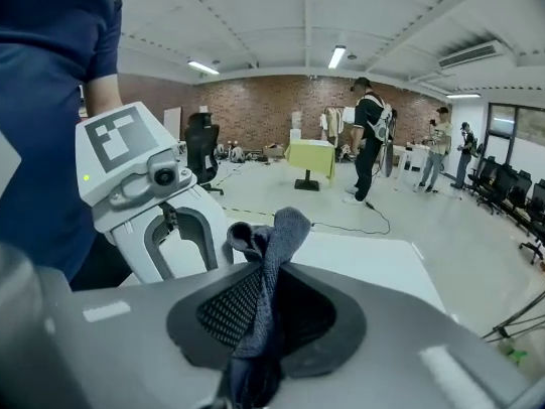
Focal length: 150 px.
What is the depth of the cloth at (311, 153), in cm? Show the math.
Physical size ≈ 64.9 cm
Endpoints: (289, 145), (333, 162)
Apparent size = √((333 - 289)² + (162 - 145)²) = 47 px
Depth = focal length × physical size / apparent size = 150 × 64.9 / 47 = 207.1 cm
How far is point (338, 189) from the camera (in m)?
2.384
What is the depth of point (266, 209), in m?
1.924
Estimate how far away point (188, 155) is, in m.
1.649
